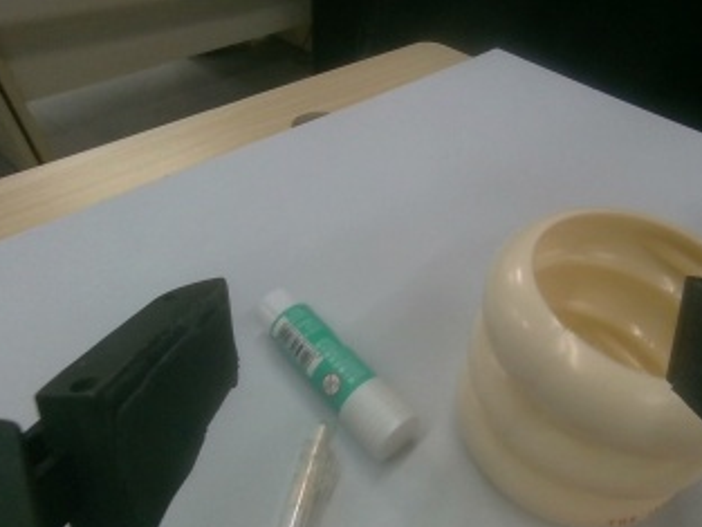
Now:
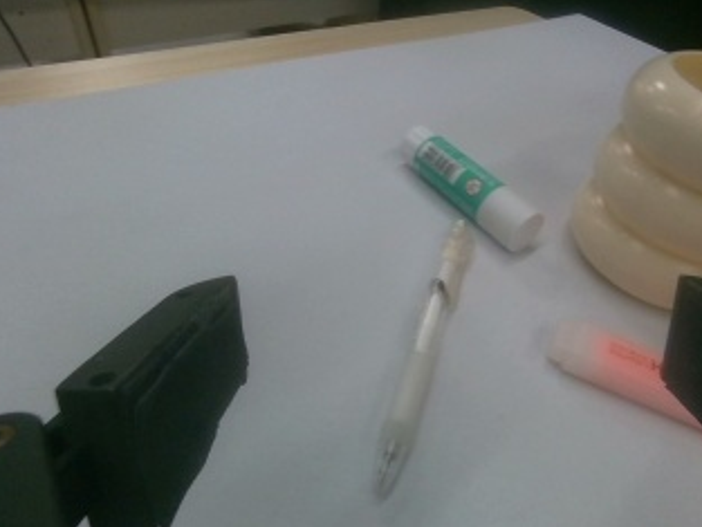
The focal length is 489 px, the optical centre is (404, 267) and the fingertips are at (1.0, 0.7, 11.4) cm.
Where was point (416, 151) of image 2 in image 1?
[270, 328]
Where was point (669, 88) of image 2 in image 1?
[526, 285]
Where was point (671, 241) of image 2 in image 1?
[556, 475]
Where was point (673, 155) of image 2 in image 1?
[540, 395]
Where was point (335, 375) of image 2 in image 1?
out of view
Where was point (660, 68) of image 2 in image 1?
[525, 246]
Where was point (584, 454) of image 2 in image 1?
out of view
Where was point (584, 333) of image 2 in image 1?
out of view
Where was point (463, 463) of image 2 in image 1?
out of view
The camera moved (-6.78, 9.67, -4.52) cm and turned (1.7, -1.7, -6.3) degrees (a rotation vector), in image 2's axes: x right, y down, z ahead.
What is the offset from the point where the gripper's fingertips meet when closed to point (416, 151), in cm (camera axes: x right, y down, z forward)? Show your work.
Match in image 1: (270, 328)
Lens distortion: small
Without the rotation = (270, 328) rotated by (-1.7, 1.7, 6.3) degrees = (278, 328)
Disparity in y = 328 − 151 = 177 px
Pixels from centre = 328 − 267 = 61 px
Depth = (focal length × move down − pixels from centre × move ahead) / disparity = (489 × 9.67 − 61 × (-4.52)) / 177 = (4728.63 − (-275.72)) / 177 = 5004.35 / 177 = 28.3 cm
Right of the camera = (x − centre x) × depth / focal length = (416 − 404) × 28.3 / 489 = 0.7 cm
Down from the camera = (y − centre y) × depth / focal length = (151 − 267) × 28.3 / 489 = -6.7 cm
From the fingertips = (right, down, depth) − fingertips = (0.7, -6.7, 28.3) − (1.0, 0.7, 11.4) = (-0.3, -7.4, 16.9) cm
Is that point where the fingertips would close? no
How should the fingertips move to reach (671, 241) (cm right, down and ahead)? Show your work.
Match in image 1: (556, 475)
Lens distortion: small
Without the rotation = (556, 475) rotated by (-1.7, 1.7, 6.3) degrees = (549, 511)
Disparity in y = 511 − 241 = 270 px
Pixels from centre = 511 − 267 = 244 px
Depth = (focal length × move down − pixels from centre × move ahead) / disparity = (489 × 9.67 − 244 × (-4.52)) / 270 = (4728.63 − (-1102.88)) / 270 = 5831.51 / 270 = 21.6 cm
Right of the camera = (x − centre x) × depth / focal length = (671 − 404) × 21.6 / 489 = 11.8 cm
Down from the camera = (y − centre y) × depth / focal length = (241 − 267) × 21.6 / 489 = -1.1 cm
From the fingertips = (right, down, depth) − fingertips = (11.8, -1.1, 21.6) − (1.0, 0.7, 11.4) = (10.8, -1.8, 10.2) cm
Is that point where the fingertips would close? no
